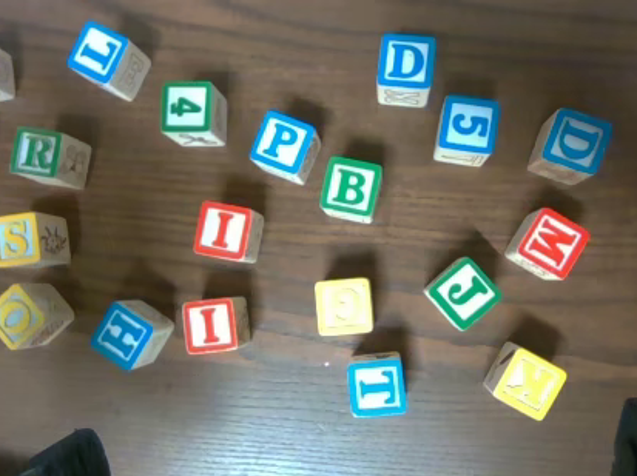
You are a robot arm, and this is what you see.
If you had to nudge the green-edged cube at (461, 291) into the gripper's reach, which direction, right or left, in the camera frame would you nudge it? Left
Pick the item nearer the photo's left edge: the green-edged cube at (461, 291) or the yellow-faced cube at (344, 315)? The yellow-faced cube
